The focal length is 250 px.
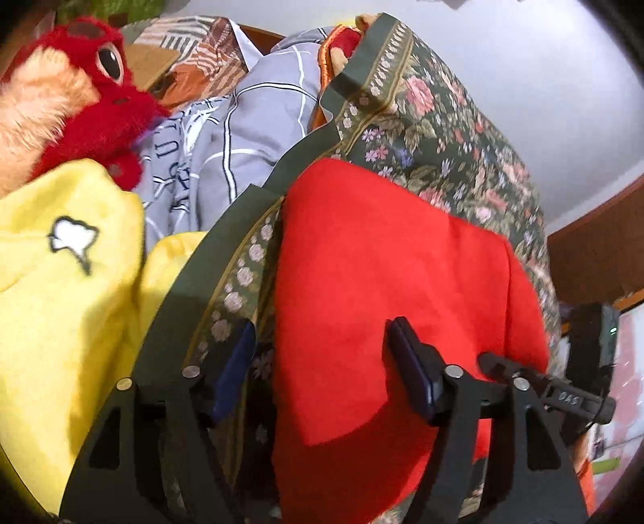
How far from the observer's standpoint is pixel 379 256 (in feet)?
0.42

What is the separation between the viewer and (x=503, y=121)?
0.94 metres

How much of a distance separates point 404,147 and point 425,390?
25.2 centimetres

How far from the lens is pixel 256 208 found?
15.5cm

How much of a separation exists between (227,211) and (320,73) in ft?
0.61

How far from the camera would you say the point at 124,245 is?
10.9 cm

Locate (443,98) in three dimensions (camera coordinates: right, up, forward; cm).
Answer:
(16.6, 22.0, 25.6)

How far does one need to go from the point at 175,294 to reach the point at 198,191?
10.1cm

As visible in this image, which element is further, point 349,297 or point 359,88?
point 359,88

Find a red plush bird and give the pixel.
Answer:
(76, 89)

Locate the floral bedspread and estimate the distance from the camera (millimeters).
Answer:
[434, 133], 244 millimeters

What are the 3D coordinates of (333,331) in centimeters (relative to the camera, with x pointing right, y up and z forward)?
(0.4, -3.0, 10.0)

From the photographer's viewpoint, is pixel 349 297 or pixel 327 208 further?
pixel 327 208

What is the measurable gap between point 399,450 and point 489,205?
406 mm

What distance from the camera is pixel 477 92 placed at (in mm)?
851

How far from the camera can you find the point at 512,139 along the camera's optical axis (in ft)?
3.31

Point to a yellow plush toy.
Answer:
[60,290]

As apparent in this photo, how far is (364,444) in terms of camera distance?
0.241 feet

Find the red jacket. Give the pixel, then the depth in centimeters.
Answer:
(386, 290), 12.1 centimeters

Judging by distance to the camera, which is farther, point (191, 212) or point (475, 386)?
point (191, 212)

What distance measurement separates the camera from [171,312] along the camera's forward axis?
97 mm
